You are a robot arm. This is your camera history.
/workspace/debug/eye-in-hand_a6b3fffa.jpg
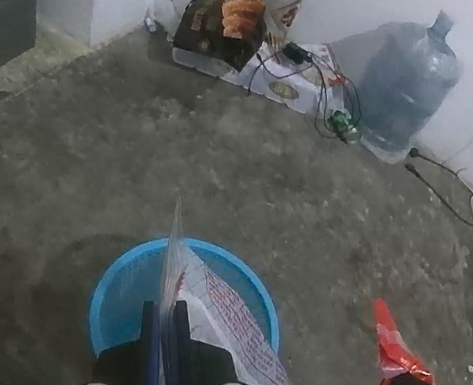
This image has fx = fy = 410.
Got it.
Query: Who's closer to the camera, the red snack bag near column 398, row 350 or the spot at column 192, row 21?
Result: red snack bag near column 398, row 350
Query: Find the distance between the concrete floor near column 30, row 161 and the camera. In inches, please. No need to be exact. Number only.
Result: 32
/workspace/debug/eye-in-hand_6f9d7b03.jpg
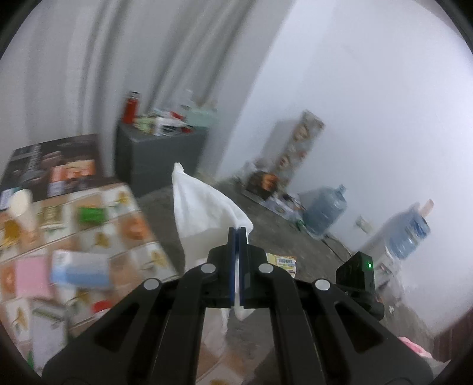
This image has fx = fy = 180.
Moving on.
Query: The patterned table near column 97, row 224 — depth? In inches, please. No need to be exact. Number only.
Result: 13
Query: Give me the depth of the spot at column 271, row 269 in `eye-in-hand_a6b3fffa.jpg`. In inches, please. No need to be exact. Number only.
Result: 34
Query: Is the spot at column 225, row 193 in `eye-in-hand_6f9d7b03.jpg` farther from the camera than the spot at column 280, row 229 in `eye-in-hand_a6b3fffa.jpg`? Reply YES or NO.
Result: YES
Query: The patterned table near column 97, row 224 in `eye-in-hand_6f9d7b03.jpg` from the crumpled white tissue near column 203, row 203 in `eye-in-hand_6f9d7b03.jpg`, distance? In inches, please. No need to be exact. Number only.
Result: 14
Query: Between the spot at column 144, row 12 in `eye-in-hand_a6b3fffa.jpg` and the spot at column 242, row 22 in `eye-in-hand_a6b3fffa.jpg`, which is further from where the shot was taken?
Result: spot at column 144, row 12 in `eye-in-hand_a6b3fffa.jpg`
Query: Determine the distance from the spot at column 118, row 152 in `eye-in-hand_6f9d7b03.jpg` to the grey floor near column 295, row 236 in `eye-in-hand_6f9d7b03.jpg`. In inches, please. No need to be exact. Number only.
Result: 55
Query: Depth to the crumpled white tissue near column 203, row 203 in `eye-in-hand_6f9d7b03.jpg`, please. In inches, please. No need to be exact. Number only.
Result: 6
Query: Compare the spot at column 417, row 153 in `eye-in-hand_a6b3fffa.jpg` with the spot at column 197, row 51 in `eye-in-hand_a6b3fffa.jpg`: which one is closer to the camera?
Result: spot at column 197, row 51 in `eye-in-hand_a6b3fffa.jpg`
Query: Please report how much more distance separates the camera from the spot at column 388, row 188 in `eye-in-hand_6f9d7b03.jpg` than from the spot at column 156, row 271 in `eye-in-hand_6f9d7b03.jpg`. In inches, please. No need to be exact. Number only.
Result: 32
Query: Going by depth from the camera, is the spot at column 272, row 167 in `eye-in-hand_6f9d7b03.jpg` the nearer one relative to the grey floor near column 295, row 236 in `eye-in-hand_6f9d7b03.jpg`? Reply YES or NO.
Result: NO
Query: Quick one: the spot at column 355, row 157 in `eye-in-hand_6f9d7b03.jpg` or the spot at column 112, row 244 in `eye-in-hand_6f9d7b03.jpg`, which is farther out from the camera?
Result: spot at column 355, row 157 in `eye-in-hand_6f9d7b03.jpg`
